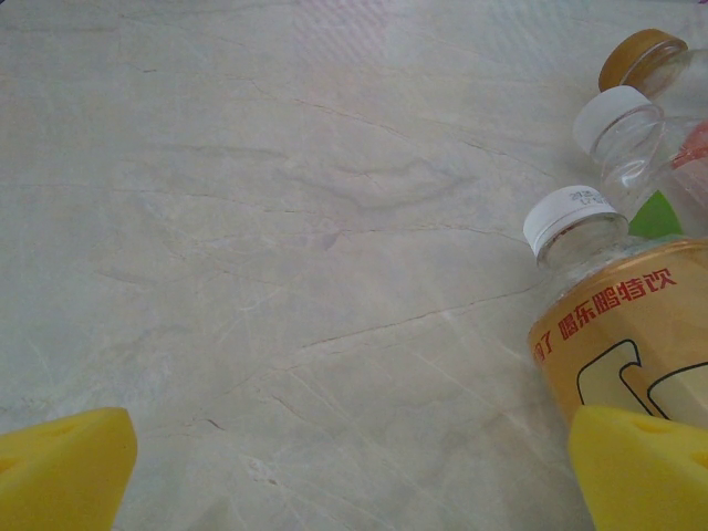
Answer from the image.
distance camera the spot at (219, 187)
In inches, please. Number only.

8.3

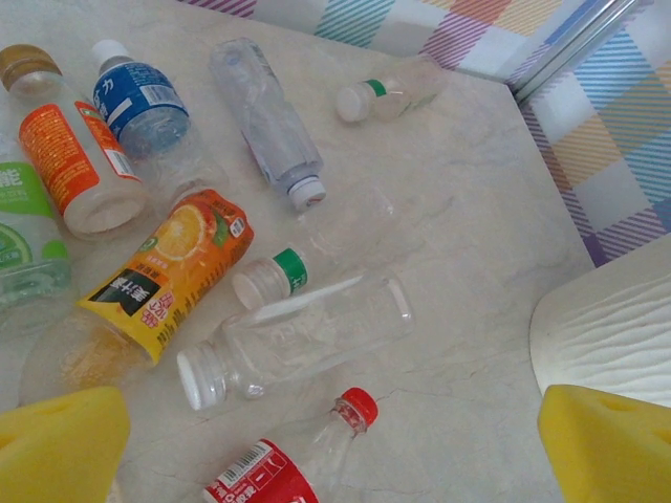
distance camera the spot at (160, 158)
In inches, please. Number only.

12.7

